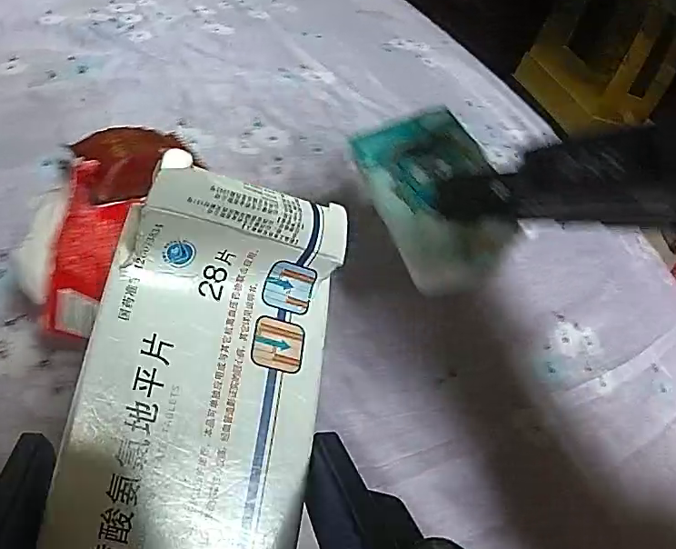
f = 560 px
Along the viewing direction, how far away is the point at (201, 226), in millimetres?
117

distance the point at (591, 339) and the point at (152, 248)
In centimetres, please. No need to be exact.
29

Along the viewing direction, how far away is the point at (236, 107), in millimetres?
356

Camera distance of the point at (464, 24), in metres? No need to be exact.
2.73

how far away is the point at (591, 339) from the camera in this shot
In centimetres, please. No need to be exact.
32

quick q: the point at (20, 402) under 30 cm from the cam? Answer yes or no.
Yes

